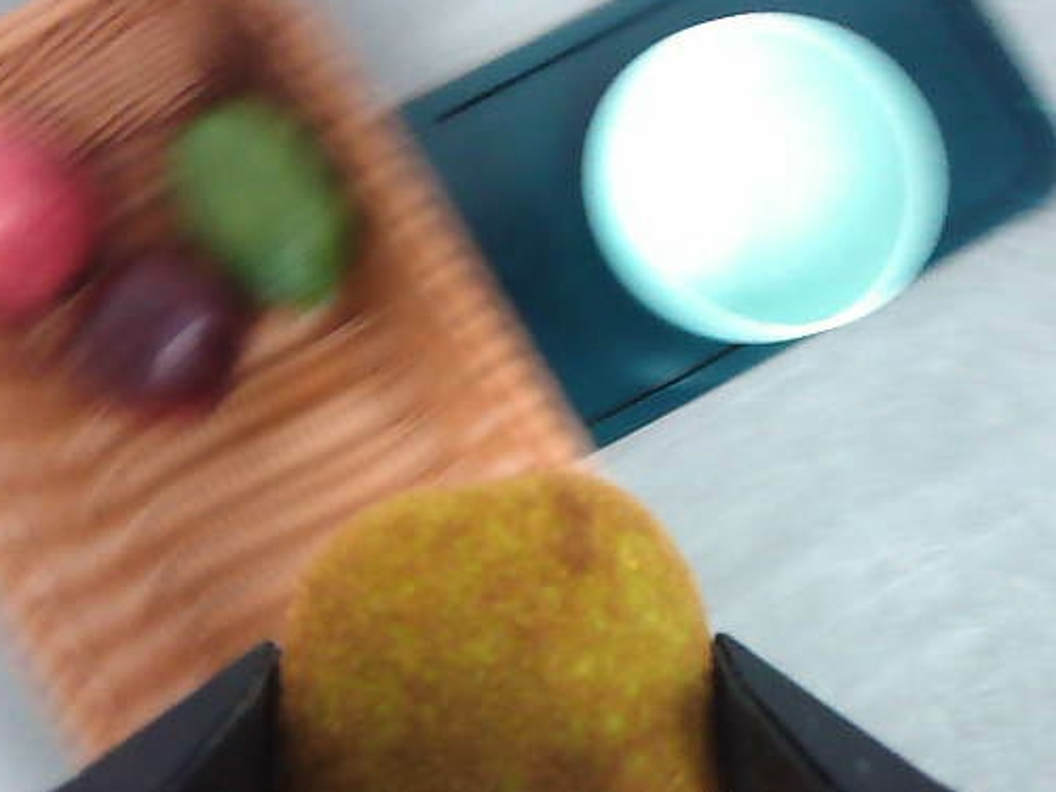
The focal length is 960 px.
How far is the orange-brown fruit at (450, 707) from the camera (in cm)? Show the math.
Physical size ≈ 4.9 cm
Endpoints: (284, 707), (708, 707)
Size in the image = 708 - 284 = 424 px
Distance from the camera = focal length * physical size / size in the image = 960 * 4.9 / 424 = 11.1 cm
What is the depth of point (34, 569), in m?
0.330
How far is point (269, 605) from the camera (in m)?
0.378
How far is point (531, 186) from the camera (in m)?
0.403
